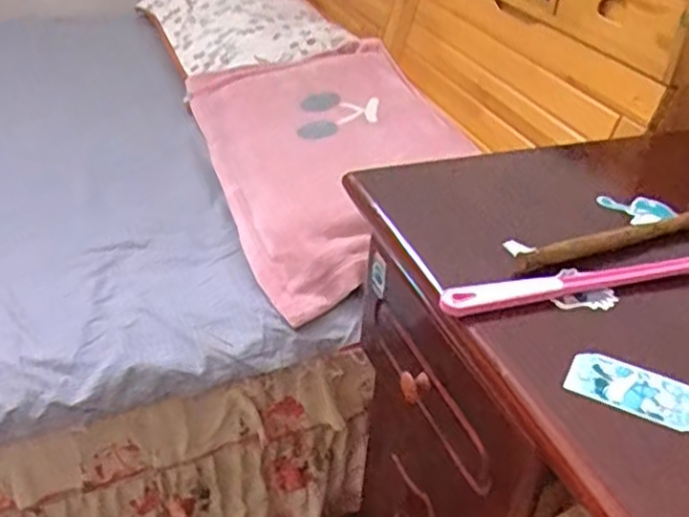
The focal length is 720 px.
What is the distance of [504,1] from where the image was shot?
1.293 m

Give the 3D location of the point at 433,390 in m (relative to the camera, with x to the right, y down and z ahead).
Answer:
(0.078, 0.115, 0.625)

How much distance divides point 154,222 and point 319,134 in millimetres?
326

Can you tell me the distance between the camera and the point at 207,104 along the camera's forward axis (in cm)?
146.3

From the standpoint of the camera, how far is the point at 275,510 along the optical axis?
109.1cm

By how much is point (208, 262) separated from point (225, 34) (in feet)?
2.710

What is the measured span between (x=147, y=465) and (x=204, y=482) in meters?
0.096

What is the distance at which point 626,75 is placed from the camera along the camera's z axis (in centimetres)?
102.0

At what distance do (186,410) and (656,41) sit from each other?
0.789 metres

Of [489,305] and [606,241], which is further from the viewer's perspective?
[606,241]

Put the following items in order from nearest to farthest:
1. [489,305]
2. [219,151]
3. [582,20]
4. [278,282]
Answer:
1. [489,305]
2. [278,282]
3. [582,20]
4. [219,151]

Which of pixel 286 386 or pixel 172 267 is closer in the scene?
pixel 286 386

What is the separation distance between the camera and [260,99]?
4.562 ft

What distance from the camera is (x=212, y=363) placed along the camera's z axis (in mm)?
926

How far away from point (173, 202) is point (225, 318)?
338mm

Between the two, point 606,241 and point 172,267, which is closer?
point 606,241

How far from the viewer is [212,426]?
0.951 meters

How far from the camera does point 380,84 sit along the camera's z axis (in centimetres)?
151.2

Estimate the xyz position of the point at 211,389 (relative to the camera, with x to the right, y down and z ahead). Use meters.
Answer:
(-0.170, 0.168, 0.916)

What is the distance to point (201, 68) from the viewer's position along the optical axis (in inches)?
65.99

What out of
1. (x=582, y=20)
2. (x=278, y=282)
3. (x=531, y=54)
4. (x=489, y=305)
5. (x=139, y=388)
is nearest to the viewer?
(x=489, y=305)

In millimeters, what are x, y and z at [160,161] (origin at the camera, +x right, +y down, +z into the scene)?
(-361, -191, 1402)

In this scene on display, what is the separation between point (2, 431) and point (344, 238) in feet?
1.595
